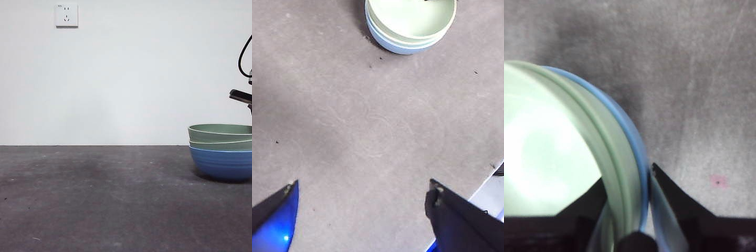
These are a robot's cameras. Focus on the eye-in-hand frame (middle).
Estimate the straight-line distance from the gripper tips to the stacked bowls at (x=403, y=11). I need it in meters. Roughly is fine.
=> Close to 0.44 meters.
